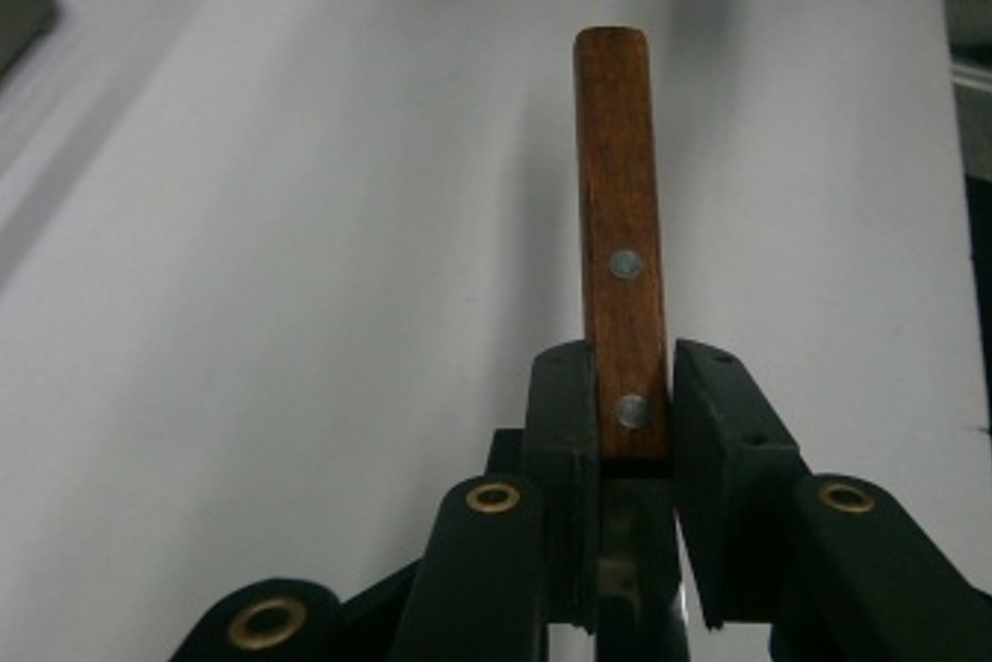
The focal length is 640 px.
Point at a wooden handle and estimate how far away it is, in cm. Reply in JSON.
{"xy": [621, 285], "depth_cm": 9.8}
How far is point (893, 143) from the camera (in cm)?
19.0
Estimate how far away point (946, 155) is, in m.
0.191
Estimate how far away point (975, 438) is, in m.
0.153
